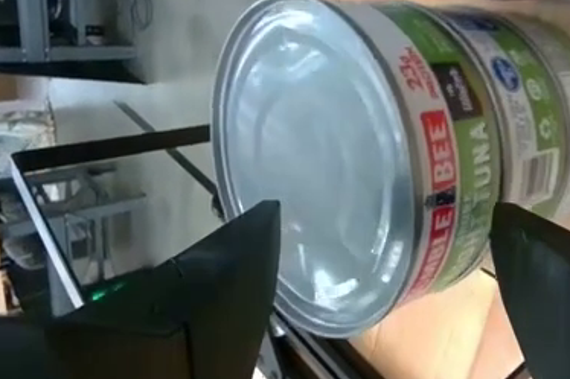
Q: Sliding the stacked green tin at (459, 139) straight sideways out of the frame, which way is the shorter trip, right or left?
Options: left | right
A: right
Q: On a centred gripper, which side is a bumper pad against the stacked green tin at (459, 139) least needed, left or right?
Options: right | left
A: left
